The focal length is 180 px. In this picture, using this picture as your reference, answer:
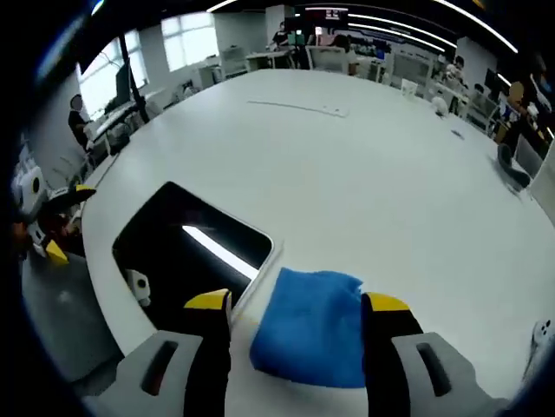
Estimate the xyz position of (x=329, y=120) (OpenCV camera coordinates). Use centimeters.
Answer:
(9.4, -19.9, 36.0)

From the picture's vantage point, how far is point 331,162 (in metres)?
0.266

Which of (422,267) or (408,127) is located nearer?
(422,267)

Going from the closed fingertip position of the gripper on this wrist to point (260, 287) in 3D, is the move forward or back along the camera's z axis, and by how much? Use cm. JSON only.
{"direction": "forward", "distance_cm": 3.3}

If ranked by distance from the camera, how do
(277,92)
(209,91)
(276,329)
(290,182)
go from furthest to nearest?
1. (209,91)
2. (277,92)
3. (290,182)
4. (276,329)

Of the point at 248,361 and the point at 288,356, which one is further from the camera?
the point at 248,361

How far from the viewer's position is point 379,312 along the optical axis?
72mm

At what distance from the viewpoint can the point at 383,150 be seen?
11.26 inches

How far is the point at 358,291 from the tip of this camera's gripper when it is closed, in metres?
0.058

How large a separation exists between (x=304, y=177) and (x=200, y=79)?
175.90 inches

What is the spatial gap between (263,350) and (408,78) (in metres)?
2.359

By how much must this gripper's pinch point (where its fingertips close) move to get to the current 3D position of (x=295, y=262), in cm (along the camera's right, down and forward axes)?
(-0.2, -0.4, 4.7)

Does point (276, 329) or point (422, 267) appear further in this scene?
point (422, 267)

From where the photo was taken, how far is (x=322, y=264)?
17.2 cm

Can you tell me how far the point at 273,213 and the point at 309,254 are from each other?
2.55 inches

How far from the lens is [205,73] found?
296.2 centimetres

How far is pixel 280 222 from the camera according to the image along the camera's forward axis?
0.205 meters

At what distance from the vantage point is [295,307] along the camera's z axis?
0.129 metres

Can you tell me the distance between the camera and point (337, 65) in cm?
152.8

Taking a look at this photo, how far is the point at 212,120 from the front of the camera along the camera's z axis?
41.1cm

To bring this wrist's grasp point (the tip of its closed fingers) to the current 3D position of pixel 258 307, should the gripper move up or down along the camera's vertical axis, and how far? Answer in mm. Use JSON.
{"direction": "down", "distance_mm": 33}

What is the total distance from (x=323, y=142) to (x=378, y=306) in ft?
0.934

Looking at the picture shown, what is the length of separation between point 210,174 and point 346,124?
29.1 centimetres

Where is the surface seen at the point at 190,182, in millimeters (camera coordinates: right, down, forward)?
(-152, -44, 260)

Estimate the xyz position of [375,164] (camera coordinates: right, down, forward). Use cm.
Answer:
(14.2, -7.4, 26.2)

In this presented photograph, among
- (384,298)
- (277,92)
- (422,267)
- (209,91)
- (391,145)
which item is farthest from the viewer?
(209,91)

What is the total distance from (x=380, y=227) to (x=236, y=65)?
3889mm
